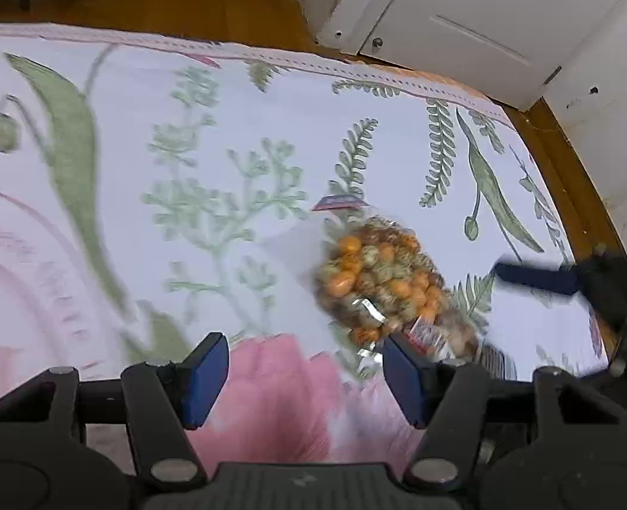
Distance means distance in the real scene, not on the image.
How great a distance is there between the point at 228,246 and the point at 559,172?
165.0cm

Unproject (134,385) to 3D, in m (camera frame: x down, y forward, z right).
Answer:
(0.030, 0.091, -0.040)

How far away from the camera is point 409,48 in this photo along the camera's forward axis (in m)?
1.312

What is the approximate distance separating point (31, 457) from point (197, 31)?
124.8 centimetres

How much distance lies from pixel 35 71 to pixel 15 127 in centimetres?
6.9

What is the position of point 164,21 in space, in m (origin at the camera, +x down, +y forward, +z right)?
(-0.643, 1.053, -0.409)

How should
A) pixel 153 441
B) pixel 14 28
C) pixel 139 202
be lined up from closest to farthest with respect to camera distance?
pixel 153 441 < pixel 139 202 < pixel 14 28

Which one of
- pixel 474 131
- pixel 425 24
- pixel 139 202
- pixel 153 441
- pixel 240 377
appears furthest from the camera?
pixel 425 24

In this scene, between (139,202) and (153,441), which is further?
(139,202)

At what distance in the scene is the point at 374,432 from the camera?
280mm

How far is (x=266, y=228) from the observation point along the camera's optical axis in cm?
32.1

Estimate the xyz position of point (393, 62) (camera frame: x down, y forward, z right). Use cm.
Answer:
(-63.4, 136.0, 26.8)

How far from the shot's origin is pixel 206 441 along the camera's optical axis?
9.30 inches

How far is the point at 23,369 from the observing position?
0.689 ft

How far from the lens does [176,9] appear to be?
3.593 feet

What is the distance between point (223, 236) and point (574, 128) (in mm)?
1675

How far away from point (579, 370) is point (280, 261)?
1.053ft

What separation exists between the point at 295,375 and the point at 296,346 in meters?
0.020

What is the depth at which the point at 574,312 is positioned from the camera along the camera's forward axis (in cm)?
42.0

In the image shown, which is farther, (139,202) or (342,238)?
(342,238)

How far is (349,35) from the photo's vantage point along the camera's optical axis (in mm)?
1248

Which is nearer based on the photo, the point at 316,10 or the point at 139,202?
the point at 139,202

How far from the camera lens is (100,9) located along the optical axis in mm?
977
